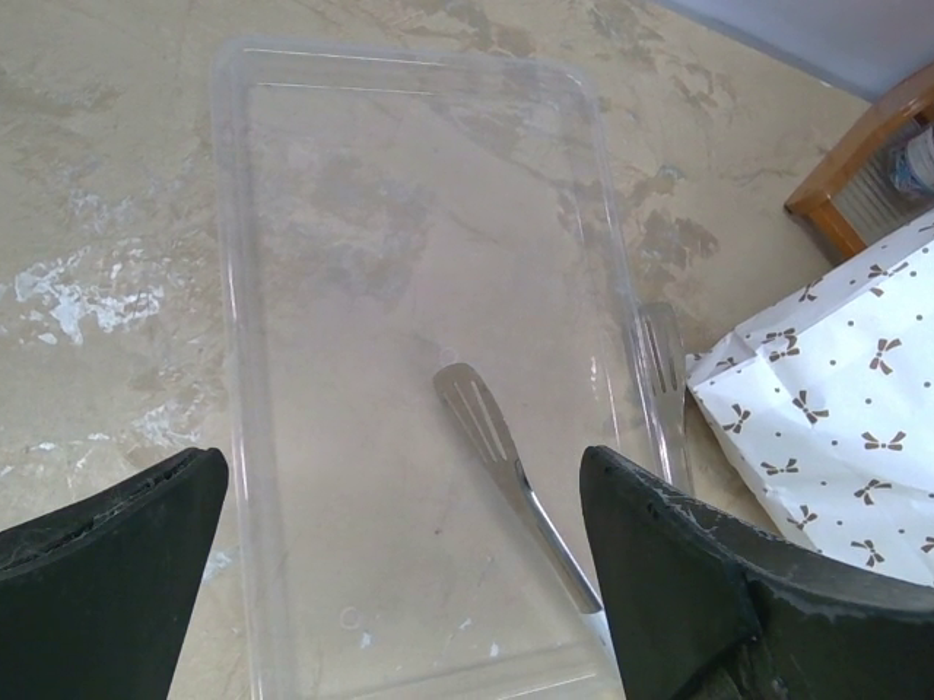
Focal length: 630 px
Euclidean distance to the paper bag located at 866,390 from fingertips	0.272 meters
